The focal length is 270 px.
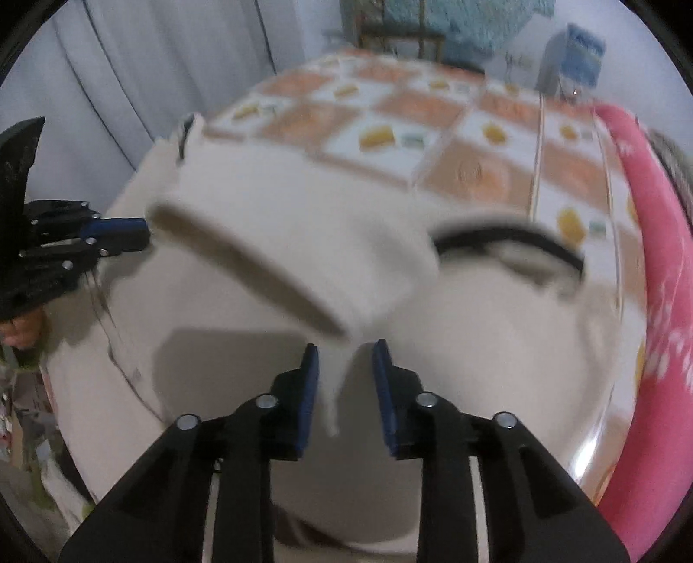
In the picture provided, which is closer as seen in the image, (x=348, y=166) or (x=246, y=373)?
(x=246, y=373)

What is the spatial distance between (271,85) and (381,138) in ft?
0.802

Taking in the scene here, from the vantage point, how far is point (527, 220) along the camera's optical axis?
0.562 ft

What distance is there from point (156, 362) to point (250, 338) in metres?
0.074

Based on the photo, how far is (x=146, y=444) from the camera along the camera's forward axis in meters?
0.110

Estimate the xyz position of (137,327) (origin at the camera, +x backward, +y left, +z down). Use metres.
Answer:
(-0.148, 0.150, 0.029)

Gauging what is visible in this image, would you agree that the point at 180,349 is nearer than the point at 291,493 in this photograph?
No

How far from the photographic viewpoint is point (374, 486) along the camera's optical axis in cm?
10.0

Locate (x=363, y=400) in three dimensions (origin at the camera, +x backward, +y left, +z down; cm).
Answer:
(-12.0, -0.9, 5.5)

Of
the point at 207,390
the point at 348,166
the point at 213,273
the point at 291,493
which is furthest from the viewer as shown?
the point at 348,166

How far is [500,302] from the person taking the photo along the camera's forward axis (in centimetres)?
12.3

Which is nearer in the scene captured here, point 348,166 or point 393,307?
point 393,307

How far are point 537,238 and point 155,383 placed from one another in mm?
253

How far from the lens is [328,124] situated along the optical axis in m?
0.253

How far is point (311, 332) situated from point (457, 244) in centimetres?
8.8

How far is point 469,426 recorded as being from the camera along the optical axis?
68mm

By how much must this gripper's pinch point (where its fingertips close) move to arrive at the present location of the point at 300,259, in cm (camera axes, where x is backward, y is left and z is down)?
(-1.0, 2.4, -5.1)

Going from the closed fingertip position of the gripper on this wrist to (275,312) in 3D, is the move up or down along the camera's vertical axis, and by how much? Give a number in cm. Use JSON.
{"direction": "up", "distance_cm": 2.2}

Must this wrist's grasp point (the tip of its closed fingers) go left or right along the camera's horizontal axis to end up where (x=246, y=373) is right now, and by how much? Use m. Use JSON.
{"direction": "left", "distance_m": 0.054}

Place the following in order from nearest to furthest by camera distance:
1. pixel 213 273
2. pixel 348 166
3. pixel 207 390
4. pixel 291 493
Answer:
1. pixel 291 493
2. pixel 207 390
3. pixel 213 273
4. pixel 348 166

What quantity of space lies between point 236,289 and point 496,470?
0.159m

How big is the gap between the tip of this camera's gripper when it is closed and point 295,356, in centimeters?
2.7

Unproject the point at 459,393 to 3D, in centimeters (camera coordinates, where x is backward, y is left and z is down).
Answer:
(-10.8, -5.3, 5.0)

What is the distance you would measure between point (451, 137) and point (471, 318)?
0.671 feet

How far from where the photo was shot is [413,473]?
0.326 ft

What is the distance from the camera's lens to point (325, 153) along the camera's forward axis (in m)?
0.225

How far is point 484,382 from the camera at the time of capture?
0.355ft
